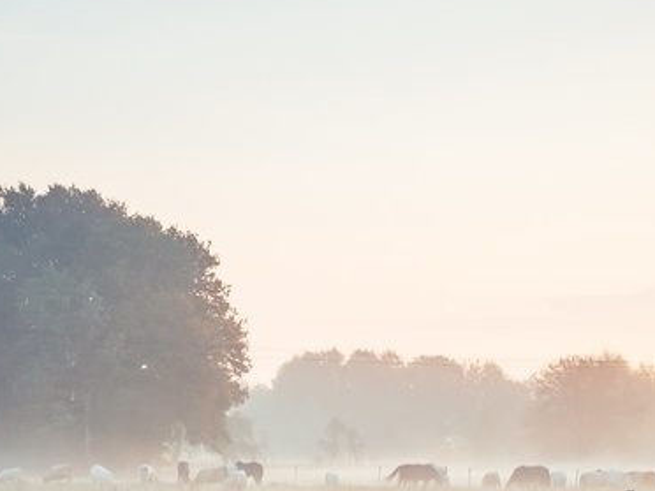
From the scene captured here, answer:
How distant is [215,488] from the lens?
2012 inches

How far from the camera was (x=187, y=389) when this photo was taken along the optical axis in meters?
77.6

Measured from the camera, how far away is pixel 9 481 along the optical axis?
50.8 m

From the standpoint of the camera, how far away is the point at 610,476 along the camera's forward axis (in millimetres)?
62534

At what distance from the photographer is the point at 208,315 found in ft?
263
